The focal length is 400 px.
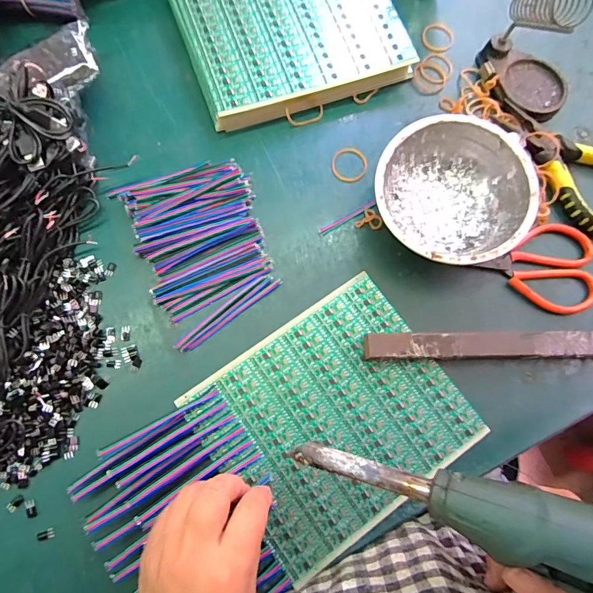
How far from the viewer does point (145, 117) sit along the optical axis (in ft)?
1.25

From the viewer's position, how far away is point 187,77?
0.40 meters

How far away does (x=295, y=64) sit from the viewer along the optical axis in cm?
38.4

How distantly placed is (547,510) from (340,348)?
17.3cm

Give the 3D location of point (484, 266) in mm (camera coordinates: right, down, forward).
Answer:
(165, -25, 368)

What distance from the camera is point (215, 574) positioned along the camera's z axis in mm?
214

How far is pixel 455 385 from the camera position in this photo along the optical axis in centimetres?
33.6

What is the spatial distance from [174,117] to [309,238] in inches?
6.91

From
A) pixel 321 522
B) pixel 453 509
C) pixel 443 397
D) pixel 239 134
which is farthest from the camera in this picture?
pixel 239 134

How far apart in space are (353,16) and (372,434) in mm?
386

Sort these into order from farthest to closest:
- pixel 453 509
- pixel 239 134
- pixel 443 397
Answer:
1. pixel 239 134
2. pixel 443 397
3. pixel 453 509

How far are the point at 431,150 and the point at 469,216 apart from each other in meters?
0.07

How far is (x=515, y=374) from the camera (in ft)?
1.14

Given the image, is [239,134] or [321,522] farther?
[239,134]

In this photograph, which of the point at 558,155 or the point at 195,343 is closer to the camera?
the point at 195,343

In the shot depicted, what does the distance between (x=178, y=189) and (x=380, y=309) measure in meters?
0.20

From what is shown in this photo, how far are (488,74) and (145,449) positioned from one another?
46.3cm

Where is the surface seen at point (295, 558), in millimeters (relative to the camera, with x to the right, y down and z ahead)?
(-1, 193, 287)

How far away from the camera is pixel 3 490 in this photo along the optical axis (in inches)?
11.00

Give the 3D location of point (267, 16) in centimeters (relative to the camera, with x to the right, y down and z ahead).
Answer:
(-2.9, -26.6, 39.7)

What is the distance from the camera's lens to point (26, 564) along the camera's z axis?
27.0 cm

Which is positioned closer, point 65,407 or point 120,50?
point 65,407

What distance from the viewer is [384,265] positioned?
36.4cm
